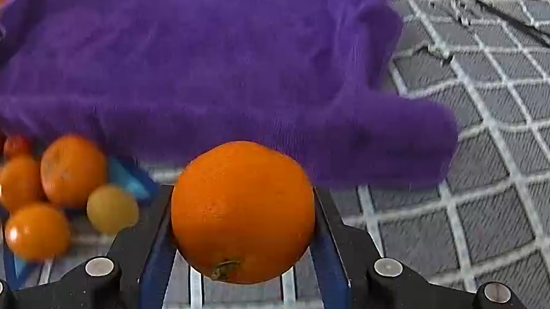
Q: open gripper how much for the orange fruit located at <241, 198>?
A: about 38 mm
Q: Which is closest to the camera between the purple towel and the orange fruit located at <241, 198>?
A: the orange fruit
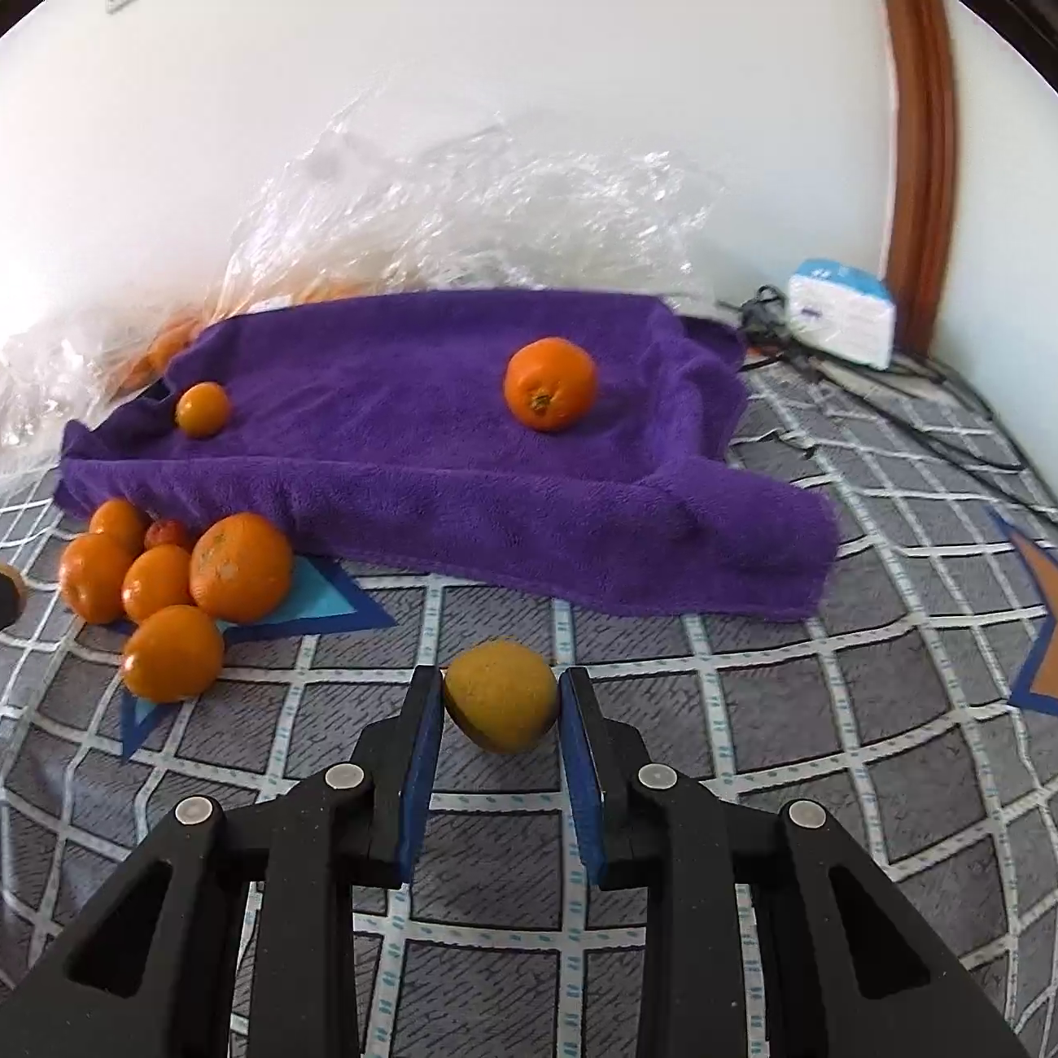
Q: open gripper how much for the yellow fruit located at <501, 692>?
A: about 27 mm
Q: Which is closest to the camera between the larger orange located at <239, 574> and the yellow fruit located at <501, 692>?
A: the yellow fruit
